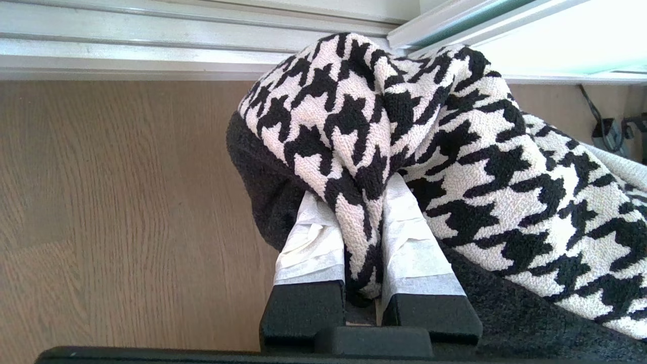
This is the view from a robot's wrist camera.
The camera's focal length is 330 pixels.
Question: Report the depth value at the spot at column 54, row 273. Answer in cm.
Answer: approximately 46.2 centimeters

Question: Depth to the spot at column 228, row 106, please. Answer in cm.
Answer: approximately 60.0 centimeters

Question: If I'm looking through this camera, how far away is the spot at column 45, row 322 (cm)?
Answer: approximately 45.5 centimeters

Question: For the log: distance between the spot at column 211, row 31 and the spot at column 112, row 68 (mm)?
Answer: approximately 175 millimeters

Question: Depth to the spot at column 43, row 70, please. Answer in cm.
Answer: approximately 46.3 centimeters

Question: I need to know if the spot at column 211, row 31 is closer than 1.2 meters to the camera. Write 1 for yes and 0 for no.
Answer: 1

